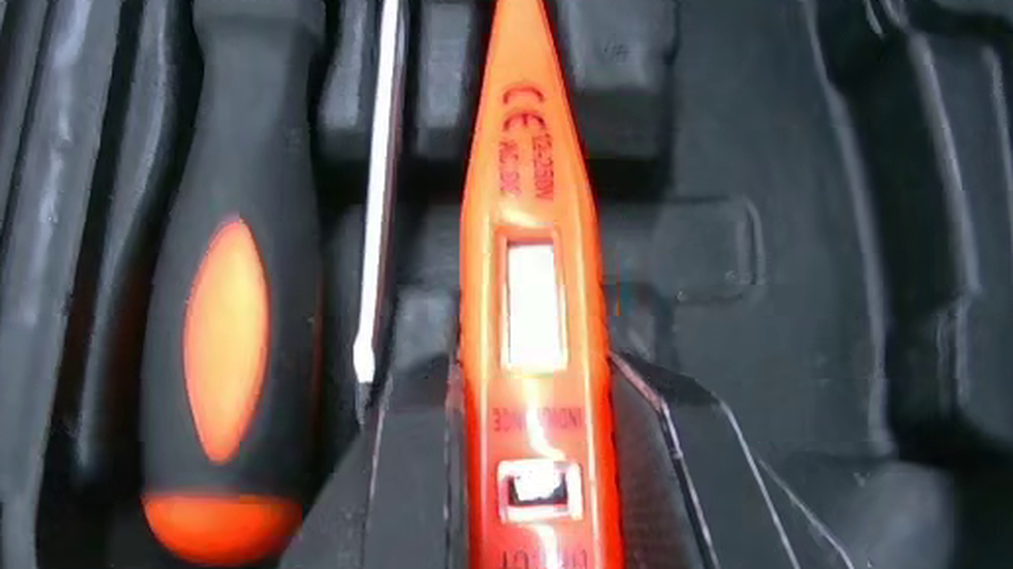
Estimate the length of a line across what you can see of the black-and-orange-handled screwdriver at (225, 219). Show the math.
True size ≈ 2.3 cm
Edges: (170, 217), (317, 224)
Size in pixels = √((317 − 170)² + (224 − 217)²) = 147 px
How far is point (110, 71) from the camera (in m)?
0.12
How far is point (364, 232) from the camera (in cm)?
12.5
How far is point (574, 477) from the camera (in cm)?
8.6
